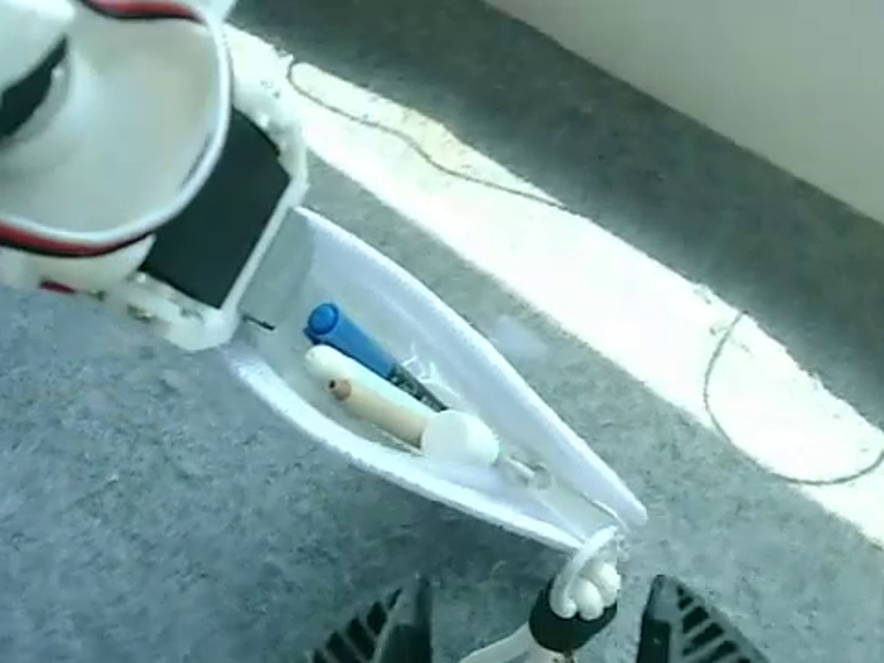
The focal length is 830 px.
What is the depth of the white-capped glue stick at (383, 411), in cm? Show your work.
Real size: about 2.6 cm
Opposite edges: (328, 383), (422, 432)
Size in the image = sqrt((422 - 328)^2 + (432 - 383)^2) = 106 px
Depth = focal length * real size / size in the image = 830 * 2.6 / 106 = 20.4 cm
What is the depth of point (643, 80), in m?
0.51
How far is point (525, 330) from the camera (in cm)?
42.5
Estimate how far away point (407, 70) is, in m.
0.51
